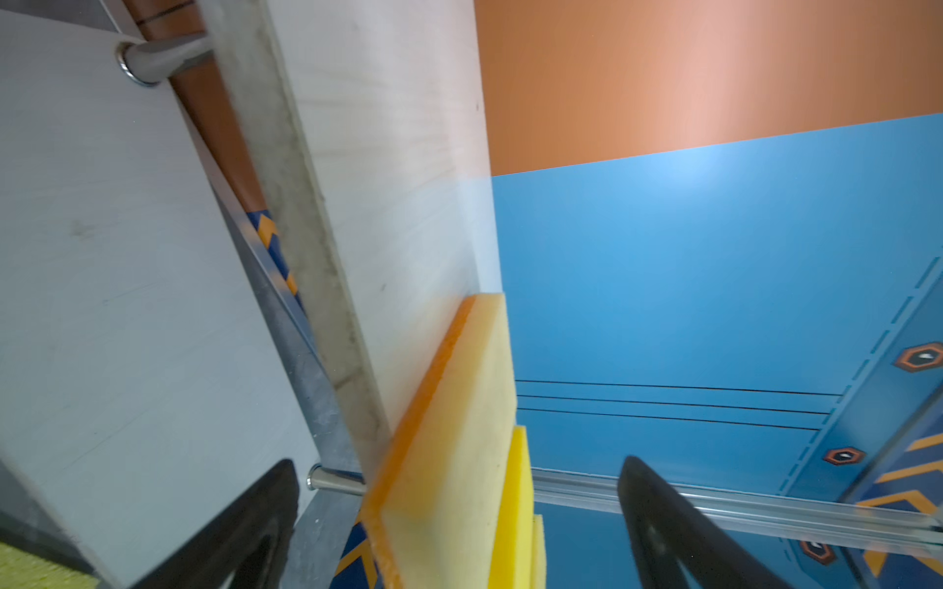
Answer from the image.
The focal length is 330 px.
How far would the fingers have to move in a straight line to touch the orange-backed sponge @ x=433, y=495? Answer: 1.1cm.
